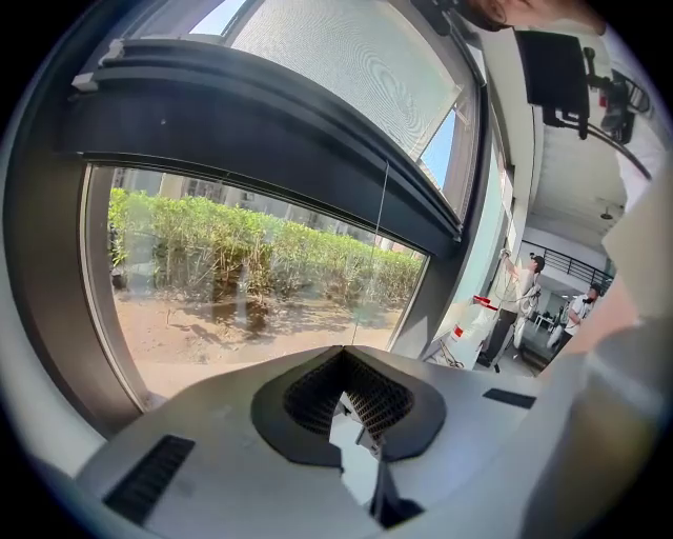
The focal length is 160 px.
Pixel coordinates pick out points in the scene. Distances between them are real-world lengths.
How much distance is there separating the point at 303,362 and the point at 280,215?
0.296 m

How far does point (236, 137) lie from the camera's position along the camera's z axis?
10.9 cm

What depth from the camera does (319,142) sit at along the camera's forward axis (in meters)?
0.150

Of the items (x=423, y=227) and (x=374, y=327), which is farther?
(x=374, y=327)

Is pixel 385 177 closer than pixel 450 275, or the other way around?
pixel 385 177

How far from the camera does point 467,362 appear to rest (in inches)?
33.25

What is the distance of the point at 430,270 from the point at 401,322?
0.844 feet

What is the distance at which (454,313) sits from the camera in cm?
105.2

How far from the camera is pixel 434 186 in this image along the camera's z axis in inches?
11.03

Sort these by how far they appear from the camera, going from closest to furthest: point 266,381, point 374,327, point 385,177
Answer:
point 266,381, point 385,177, point 374,327

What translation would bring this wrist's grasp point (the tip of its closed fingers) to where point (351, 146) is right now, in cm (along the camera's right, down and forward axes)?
(0.7, -19.9, 5.4)

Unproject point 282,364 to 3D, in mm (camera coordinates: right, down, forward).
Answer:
(-32, 54, 78)

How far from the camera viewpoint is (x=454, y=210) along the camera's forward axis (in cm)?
46.4

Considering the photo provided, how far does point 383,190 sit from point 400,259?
0.354m

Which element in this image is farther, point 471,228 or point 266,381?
point 471,228

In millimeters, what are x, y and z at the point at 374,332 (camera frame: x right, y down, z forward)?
(149, 270, 635)

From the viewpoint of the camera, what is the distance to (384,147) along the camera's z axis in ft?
0.615

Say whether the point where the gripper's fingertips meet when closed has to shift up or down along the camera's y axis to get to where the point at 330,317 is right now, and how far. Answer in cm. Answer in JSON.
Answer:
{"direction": "down", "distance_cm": 10.0}

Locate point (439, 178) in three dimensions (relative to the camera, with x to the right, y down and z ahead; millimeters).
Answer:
(400, -361, 530)

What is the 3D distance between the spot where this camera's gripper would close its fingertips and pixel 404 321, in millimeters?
620

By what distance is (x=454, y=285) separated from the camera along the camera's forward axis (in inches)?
19.54

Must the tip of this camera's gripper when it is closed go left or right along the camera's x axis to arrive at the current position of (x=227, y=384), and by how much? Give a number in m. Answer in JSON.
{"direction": "left", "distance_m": 0.058}

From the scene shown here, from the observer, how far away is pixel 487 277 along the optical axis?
147.8 cm

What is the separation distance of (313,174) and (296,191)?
29 mm

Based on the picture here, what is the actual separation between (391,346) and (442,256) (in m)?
0.480

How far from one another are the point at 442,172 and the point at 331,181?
0.610 meters

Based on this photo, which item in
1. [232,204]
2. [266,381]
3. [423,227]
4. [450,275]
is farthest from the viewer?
[450,275]
